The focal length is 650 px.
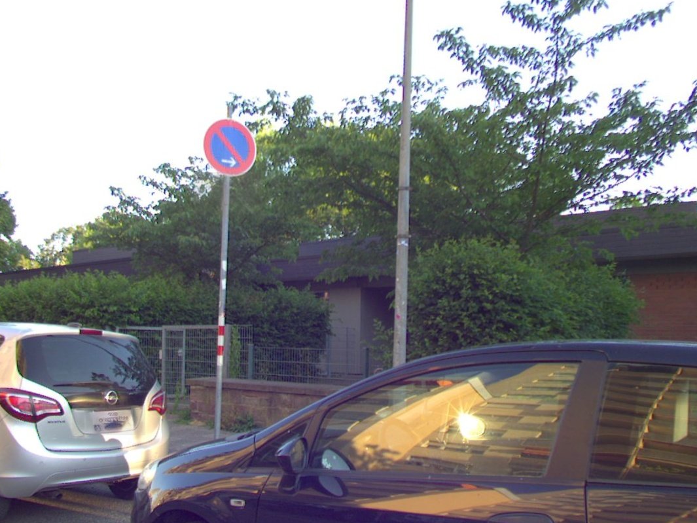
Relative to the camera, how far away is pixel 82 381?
4.79 m

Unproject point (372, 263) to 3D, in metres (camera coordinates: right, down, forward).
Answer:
(0.46, 0.05, 14.04)

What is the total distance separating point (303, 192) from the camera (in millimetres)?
11805

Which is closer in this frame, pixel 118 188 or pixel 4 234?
pixel 118 188

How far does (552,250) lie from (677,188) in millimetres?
2030

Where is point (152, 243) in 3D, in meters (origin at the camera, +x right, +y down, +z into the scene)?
(-4.71, -0.42, 15.31)

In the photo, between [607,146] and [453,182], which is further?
[607,146]

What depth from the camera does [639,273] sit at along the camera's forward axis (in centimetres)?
1666

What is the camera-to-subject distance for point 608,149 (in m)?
12.2

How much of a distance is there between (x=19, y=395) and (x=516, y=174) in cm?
881

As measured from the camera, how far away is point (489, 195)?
11209 millimetres

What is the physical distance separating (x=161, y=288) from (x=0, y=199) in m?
18.4

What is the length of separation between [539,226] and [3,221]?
23721 mm

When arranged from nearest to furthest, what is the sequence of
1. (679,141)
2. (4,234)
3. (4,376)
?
(4,376) < (679,141) < (4,234)

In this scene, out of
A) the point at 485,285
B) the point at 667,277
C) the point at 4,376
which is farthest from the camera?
the point at 667,277

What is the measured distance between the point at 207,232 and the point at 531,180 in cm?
912

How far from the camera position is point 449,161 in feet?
31.3

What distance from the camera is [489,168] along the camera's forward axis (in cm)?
1042

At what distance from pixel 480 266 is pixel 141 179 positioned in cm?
1039

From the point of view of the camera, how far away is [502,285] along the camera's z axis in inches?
317

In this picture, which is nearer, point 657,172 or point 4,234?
point 657,172

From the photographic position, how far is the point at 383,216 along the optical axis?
42.5ft

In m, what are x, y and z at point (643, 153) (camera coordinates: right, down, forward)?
(4.68, -1.66, 11.35)
